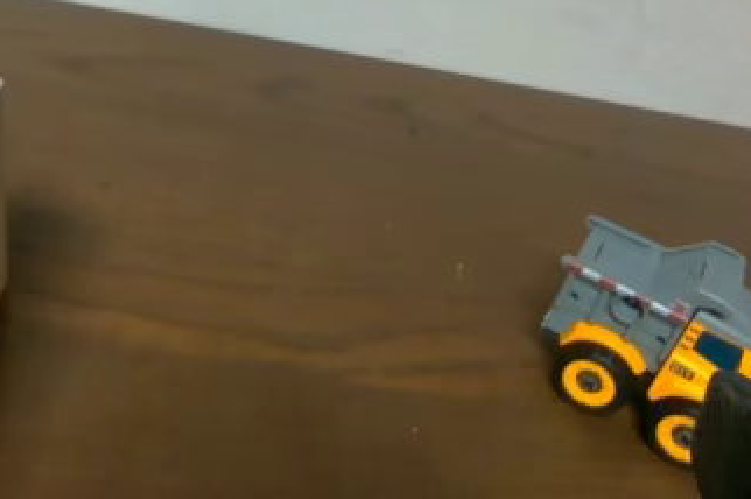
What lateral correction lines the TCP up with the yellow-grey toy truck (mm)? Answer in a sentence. In the left-right direction, the yellow-grey toy truck is displaced from the claw by 138mm right.
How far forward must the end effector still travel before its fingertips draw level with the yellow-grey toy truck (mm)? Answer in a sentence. The approach depth from the fingertips to the yellow-grey toy truck is about 183mm.
